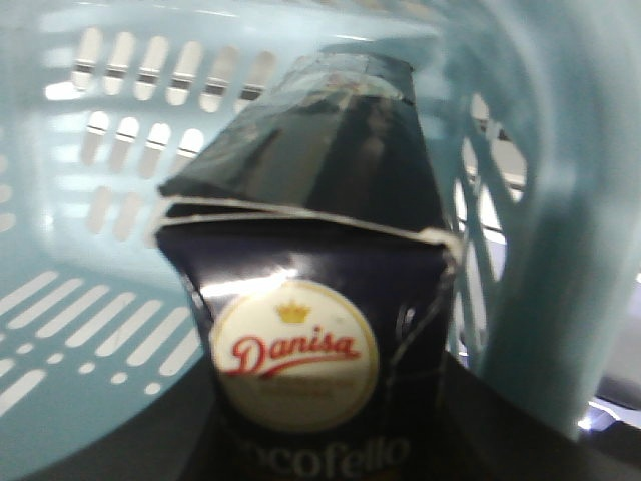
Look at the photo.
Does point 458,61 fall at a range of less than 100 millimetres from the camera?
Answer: No
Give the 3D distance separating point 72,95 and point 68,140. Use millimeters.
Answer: 24 millimetres
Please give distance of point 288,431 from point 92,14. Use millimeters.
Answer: 235 millimetres
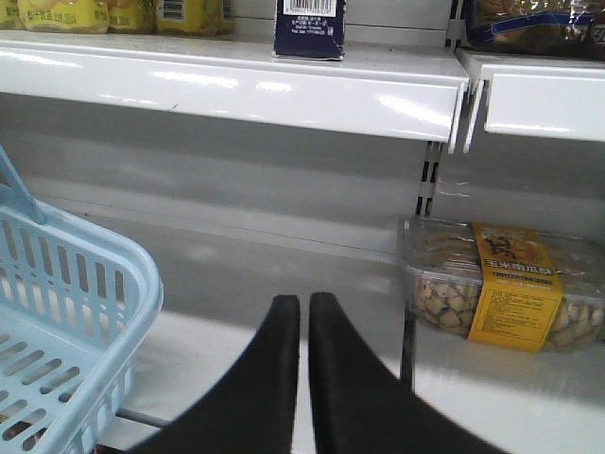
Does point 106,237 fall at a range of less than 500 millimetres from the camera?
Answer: Yes
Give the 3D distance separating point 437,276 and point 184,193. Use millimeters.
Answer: 409 millimetres
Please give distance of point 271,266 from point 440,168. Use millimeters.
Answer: 262 millimetres
